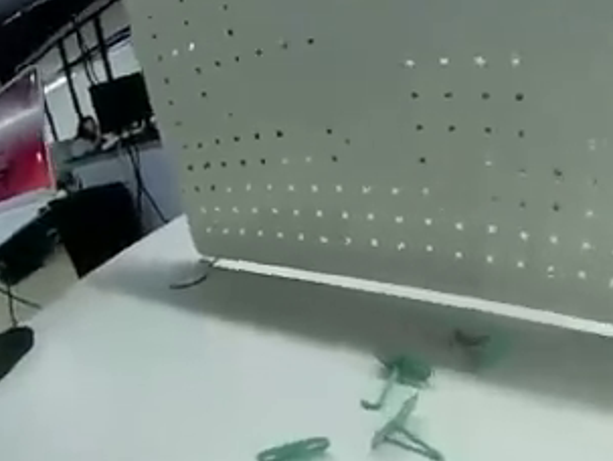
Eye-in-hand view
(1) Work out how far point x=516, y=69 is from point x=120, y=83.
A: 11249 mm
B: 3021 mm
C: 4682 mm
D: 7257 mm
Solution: B
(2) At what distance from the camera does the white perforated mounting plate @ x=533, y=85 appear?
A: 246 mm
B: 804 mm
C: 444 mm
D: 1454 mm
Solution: A
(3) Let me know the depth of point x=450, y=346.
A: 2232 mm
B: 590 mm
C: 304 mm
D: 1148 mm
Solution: C
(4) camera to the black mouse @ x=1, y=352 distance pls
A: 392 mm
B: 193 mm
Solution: A
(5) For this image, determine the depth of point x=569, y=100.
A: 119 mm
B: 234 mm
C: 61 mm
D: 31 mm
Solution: B
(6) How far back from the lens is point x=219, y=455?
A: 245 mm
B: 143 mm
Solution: A
